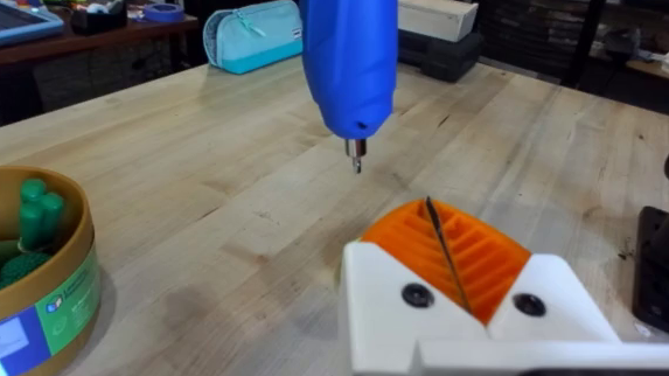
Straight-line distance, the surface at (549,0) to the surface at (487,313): 170.3 cm.
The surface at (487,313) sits 11.5 cm from the camera.
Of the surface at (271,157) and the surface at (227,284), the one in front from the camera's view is the surface at (227,284).
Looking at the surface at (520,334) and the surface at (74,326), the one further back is the surface at (74,326).
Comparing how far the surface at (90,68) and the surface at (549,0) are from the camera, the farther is the surface at (90,68).
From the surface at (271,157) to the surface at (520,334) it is 46.3 cm.
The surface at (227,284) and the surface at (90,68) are 260.1 cm apart.
